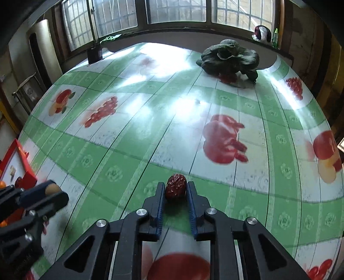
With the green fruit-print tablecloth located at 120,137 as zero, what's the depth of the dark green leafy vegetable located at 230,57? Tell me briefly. Just about 6.5 centimeters.
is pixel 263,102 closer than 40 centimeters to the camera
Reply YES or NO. YES.
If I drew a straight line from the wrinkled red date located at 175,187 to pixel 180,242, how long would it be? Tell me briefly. About 5.3 centimeters, straight-line.
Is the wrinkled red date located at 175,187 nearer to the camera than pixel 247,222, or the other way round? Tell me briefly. That would be pixel 247,222.
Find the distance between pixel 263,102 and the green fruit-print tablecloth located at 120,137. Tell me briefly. 28.0 centimeters or so.
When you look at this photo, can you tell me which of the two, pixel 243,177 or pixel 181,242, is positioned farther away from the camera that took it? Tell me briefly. Pixel 243,177.
